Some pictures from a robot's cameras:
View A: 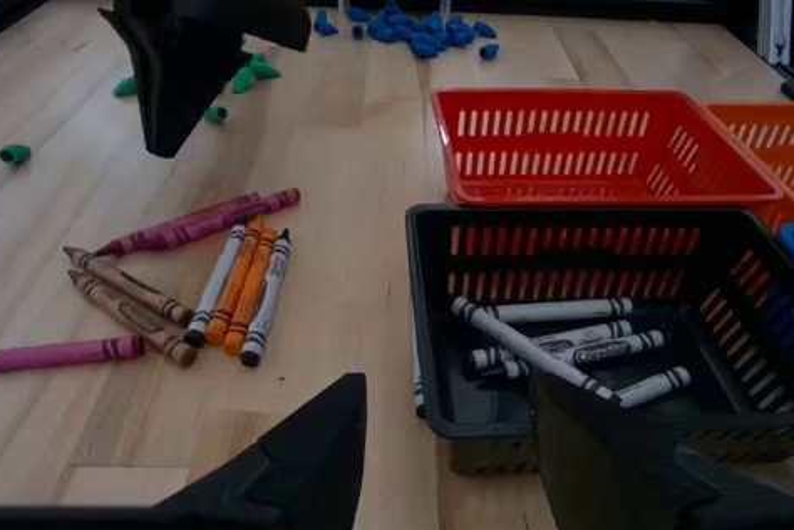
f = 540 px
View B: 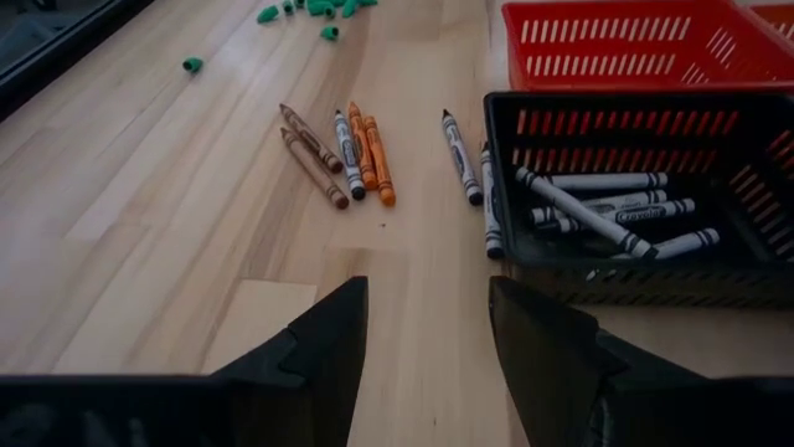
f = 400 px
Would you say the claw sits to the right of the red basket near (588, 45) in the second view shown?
Nope.
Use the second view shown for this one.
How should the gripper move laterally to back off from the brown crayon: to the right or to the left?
Right.
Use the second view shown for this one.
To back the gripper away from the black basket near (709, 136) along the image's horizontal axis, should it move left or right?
Left.
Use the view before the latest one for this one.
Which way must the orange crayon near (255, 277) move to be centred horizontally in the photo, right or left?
Right.
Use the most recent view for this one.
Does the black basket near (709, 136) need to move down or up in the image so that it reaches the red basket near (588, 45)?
Up.
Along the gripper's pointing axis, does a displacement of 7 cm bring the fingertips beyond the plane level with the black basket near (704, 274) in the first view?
Nope.
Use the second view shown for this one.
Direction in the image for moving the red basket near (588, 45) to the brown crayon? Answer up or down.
Down.
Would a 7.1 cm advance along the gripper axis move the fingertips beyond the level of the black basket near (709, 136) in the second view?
Nope.
